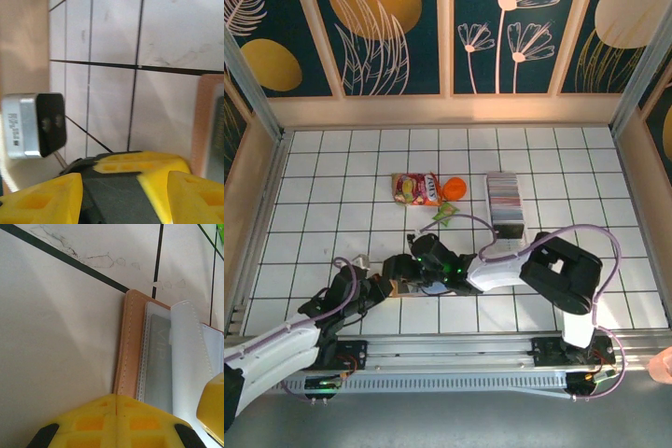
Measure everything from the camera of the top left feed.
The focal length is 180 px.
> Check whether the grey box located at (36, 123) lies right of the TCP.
no
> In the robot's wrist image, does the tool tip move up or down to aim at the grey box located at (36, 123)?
up
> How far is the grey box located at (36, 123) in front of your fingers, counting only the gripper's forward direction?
1.2 inches
